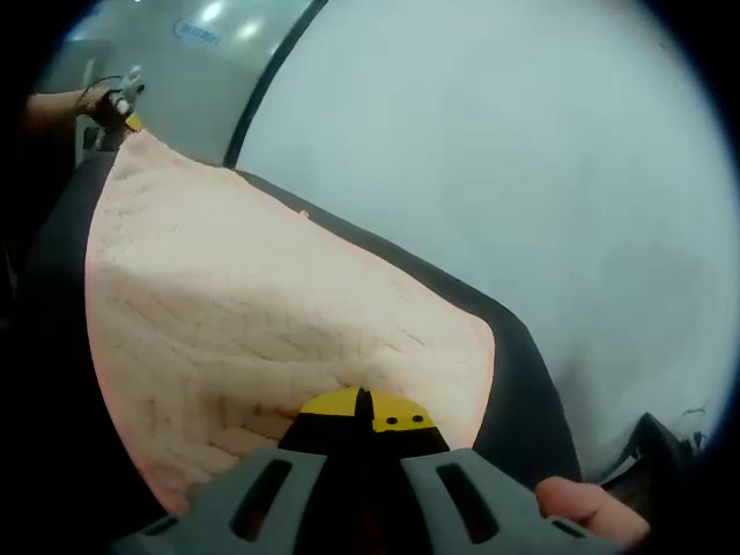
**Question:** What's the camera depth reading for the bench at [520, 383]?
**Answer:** about 20.7 centimeters

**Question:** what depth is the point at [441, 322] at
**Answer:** about 22.9 centimeters

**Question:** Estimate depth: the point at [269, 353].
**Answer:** about 11.8 centimeters

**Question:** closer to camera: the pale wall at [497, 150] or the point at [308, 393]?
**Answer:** the point at [308, 393]

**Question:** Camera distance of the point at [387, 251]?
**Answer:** about 53.6 centimeters

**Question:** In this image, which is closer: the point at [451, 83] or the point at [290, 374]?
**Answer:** the point at [290, 374]

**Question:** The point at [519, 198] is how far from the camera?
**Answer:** about 49.2 centimeters

